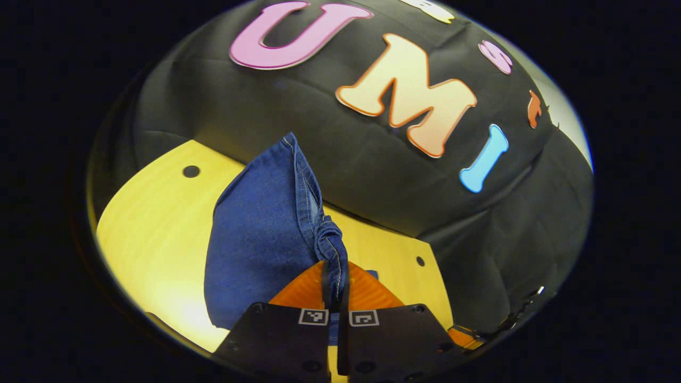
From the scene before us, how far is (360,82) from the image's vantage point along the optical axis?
0.294 meters

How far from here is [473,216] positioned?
573mm

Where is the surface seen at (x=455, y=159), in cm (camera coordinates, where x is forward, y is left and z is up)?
(42.3, -35.2, 12.5)

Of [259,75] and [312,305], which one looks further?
[259,75]

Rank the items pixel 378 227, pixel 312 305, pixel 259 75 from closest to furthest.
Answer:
pixel 312 305 → pixel 259 75 → pixel 378 227

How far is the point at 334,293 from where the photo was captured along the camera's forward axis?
92 millimetres

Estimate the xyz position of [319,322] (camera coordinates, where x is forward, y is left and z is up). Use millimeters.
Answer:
(55, 9, -64)

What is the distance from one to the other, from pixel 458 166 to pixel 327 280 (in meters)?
0.536

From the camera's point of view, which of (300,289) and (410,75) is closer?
(300,289)

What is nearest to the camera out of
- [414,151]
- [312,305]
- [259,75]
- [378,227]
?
[312,305]

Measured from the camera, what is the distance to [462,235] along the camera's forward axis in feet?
1.980

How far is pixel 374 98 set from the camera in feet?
1.048

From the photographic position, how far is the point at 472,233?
22.73 inches

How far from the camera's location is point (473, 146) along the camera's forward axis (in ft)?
1.297

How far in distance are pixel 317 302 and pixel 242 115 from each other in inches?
18.09

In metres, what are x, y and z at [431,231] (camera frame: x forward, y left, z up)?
(0.621, -0.382, -0.172)

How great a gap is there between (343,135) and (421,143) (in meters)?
0.206

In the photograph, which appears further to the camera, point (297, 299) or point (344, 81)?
point (344, 81)

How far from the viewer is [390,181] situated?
0.461 metres

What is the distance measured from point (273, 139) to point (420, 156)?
388mm

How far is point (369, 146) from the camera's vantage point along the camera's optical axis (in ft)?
1.300

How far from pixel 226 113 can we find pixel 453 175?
0.697 meters

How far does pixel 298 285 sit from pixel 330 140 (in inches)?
14.31
